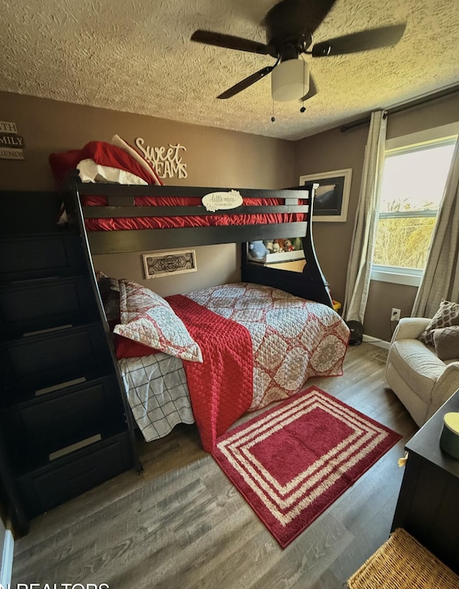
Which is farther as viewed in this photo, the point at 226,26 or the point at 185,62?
the point at 185,62

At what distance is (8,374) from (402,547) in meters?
1.96

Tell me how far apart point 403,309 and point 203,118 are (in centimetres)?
287

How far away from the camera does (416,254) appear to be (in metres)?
2.60

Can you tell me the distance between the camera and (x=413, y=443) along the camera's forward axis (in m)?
0.90

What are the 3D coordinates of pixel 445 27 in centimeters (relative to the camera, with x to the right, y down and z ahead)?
(115, -142, 139)

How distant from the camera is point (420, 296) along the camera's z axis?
7.95 feet

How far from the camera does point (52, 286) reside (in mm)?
1516

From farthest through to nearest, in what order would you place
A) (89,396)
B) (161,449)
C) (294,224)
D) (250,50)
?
(294,224), (161,449), (89,396), (250,50)

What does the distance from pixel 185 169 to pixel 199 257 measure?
95cm

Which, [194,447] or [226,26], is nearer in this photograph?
[226,26]

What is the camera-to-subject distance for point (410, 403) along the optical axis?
6.05 ft

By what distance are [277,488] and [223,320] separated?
44.9 inches

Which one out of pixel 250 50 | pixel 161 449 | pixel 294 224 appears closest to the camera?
pixel 250 50

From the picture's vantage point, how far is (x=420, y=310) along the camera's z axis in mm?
2417

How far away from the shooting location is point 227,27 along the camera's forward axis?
133cm

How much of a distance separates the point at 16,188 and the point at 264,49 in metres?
1.98

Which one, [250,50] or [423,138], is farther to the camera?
[423,138]

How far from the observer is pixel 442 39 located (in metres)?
1.49

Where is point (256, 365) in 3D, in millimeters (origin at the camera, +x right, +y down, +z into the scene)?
(202, 536, 1875)

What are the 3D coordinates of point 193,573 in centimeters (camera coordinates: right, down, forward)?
(-16, 122, 107)

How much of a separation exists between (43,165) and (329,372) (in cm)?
304

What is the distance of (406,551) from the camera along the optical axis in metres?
0.87
